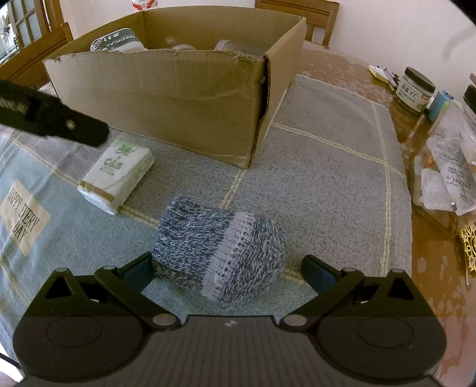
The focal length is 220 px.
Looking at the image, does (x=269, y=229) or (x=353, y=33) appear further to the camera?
(x=353, y=33)

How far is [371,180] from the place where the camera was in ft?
0.627

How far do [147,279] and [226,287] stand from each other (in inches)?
1.84

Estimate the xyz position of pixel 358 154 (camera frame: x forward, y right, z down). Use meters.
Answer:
(0.210, 0.140, -0.056)

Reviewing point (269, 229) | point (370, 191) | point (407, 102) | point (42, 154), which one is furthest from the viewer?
point (407, 102)

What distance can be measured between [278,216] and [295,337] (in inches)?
4.93

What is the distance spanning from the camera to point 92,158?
20.2cm

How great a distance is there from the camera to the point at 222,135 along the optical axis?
0.167 metres

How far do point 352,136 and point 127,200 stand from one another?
24.9 centimetres

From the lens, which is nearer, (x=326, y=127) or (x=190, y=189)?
(x=190, y=189)

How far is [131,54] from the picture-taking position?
0.123m

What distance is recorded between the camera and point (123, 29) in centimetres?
19.1

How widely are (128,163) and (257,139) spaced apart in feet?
0.353

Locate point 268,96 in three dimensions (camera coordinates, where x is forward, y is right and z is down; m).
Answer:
(0.129, 0.024, -0.069)

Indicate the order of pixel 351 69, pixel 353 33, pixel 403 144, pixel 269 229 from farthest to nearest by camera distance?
pixel 353 33 → pixel 351 69 → pixel 403 144 → pixel 269 229

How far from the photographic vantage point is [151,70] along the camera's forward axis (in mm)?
131

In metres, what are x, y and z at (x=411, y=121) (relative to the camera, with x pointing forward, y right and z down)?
(0.273, 0.317, -0.146)

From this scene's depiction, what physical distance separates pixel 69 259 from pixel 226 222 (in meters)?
0.139

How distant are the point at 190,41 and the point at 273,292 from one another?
1.229ft

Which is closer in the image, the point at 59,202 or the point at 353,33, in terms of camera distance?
the point at 59,202

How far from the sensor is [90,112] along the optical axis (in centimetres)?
21.2

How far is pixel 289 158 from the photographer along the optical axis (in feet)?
0.661

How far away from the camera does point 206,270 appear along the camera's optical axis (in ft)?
0.347
